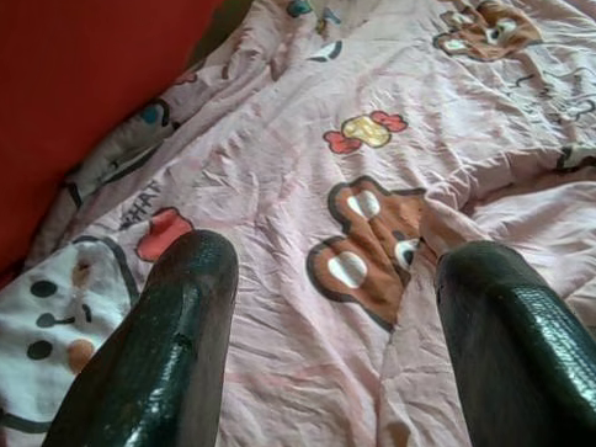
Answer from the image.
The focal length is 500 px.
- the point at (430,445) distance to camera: 33.9 cm
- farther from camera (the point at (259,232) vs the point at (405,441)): the point at (259,232)
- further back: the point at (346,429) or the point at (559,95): the point at (559,95)
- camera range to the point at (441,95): 71.5 cm
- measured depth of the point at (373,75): 75.4 cm
